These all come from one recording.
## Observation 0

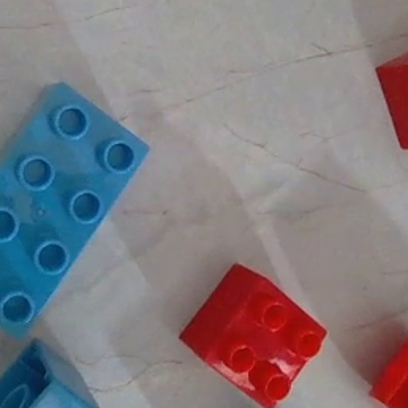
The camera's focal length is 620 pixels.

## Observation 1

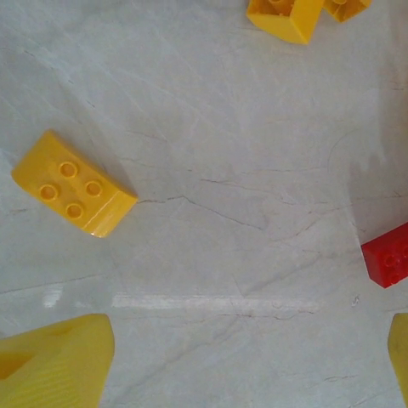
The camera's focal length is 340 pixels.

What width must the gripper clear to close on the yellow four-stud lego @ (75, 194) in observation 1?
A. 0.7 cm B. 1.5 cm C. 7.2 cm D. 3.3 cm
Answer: D
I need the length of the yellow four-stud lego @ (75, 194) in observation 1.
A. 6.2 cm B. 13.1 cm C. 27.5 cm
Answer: A
